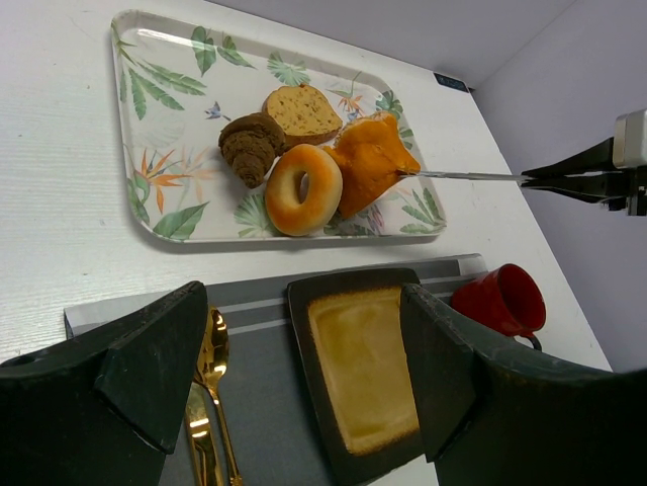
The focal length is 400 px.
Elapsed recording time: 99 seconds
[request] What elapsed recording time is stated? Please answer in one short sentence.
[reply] The stated elapsed recording time is 99 seconds.
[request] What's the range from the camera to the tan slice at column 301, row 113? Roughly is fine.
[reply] 515 millimeters
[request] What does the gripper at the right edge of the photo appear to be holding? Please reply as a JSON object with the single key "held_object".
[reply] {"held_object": "thin metal utensil"}
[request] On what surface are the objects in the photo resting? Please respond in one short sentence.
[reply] The objects are on a white table, part of which is covered by a grey placemat.
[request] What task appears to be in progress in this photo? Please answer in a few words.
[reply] Serving or arranging food
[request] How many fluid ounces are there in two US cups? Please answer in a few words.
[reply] 16 US fluid ounces
